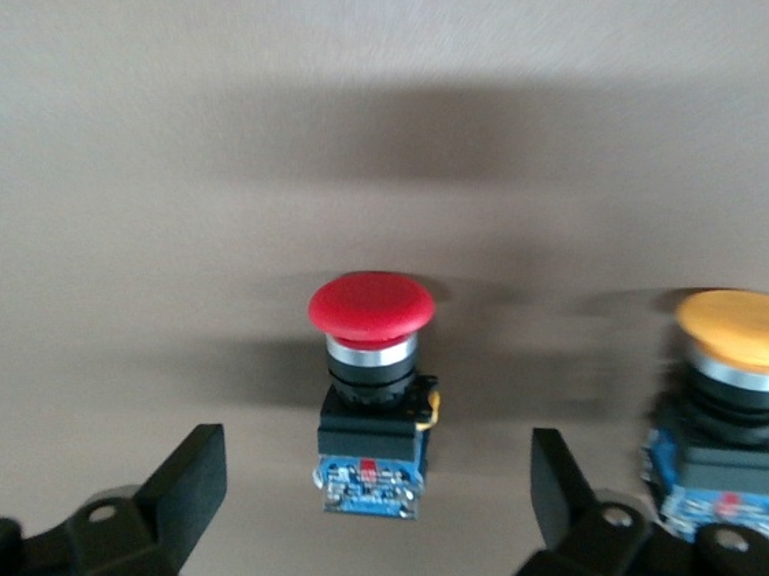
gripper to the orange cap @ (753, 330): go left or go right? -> Right.
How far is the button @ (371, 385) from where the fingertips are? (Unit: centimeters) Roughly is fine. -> Roughly 2 cm.
